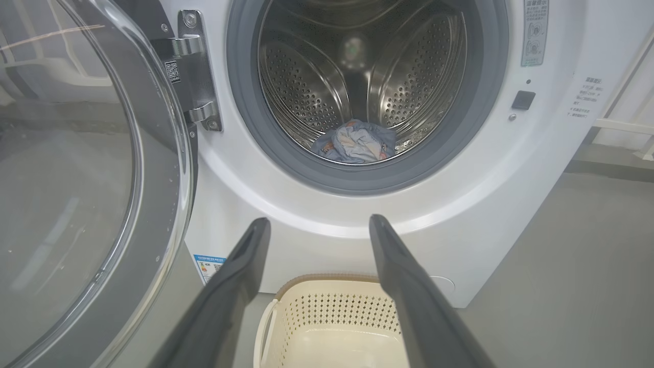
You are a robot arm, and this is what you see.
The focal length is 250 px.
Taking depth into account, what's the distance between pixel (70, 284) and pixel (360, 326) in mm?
About 443 mm apart.
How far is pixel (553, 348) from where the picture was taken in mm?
Somewhere near 460 mm.
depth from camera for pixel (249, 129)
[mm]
345 mm.
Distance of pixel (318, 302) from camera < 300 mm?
No.
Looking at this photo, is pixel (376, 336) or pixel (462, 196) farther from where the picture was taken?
Pixel (376, 336), by depth.
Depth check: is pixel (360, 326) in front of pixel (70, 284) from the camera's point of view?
No.
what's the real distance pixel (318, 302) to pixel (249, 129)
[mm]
Roughly 332 mm.
